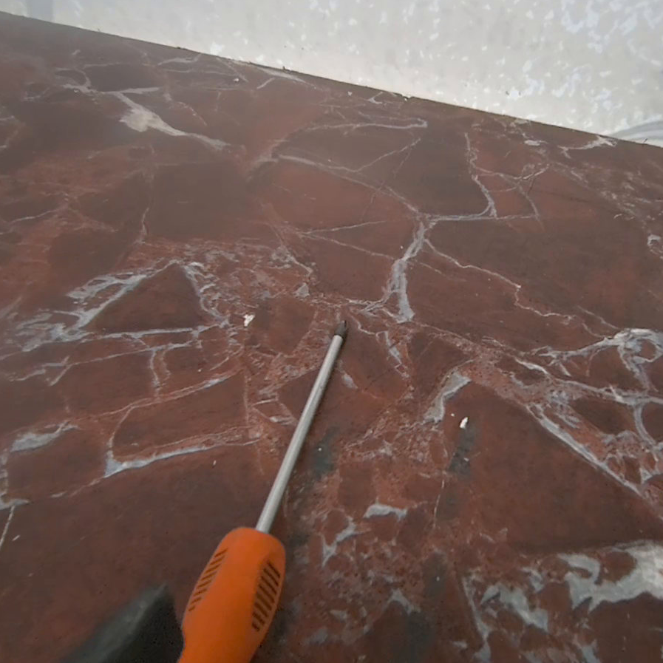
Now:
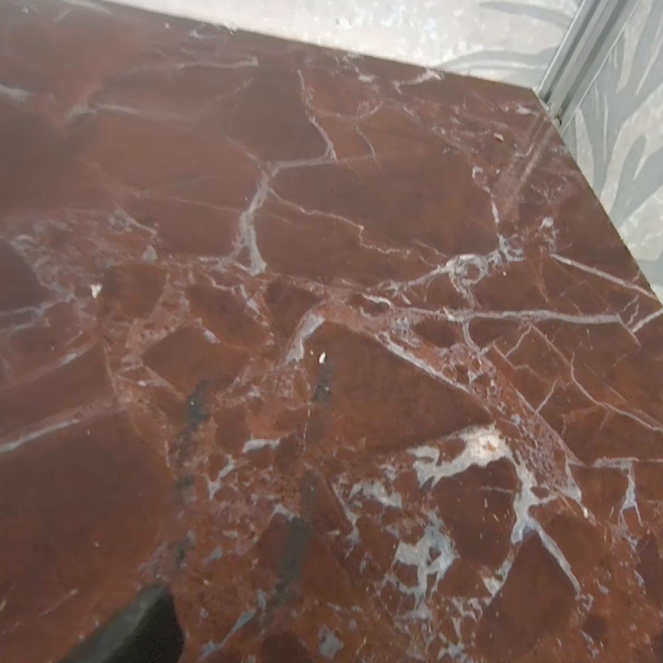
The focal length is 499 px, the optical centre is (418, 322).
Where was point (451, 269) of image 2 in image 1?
[620, 343]
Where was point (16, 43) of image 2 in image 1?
[225, 105]
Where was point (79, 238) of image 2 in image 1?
[243, 269]
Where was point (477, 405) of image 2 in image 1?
[652, 514]
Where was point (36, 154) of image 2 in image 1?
[222, 193]
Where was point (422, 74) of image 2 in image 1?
[593, 140]
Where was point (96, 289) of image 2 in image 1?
[248, 318]
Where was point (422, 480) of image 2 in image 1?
[576, 599]
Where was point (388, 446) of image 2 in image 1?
[534, 544]
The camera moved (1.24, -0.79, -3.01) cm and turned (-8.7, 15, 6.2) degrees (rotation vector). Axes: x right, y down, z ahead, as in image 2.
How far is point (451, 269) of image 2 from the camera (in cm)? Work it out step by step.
In image 1: (620, 343)
Lens distortion: small
Corrected for the turn = (620, 343) rotated by (8.7, -15, -6.2) degrees = (478, 254)
Disparity in x = 478 - 451 = 27 px
Pixels from centre = 478 - 418 = 60 px
Depth = (focal length * move right - pixels from centre * move ahead) / disparity = (499 * 1.24 - 60 * (-3.01)) / 27 = (618.76 - (-180.6)) / 27 = 799.36 / 27 = 29.6 cm
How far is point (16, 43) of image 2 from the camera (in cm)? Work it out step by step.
In image 1: (225, 105)
Lens distortion: small, but non-square pixels can throw off triangulation
Estimated depth ≈ 29.1 cm
